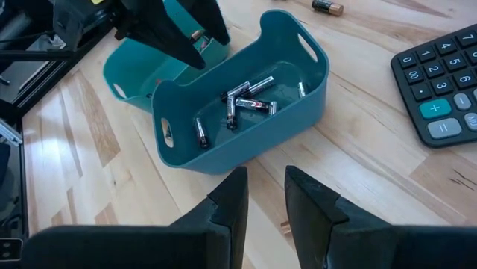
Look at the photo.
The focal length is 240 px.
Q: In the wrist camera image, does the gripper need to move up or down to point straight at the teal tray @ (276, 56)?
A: up
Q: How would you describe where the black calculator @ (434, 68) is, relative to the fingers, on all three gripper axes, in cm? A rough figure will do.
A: right 18, up 4, forward 16
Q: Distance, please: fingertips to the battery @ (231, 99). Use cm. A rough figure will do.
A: 25
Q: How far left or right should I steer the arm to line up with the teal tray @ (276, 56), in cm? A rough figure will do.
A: right 4
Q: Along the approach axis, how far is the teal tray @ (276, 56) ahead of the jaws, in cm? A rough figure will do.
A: 26
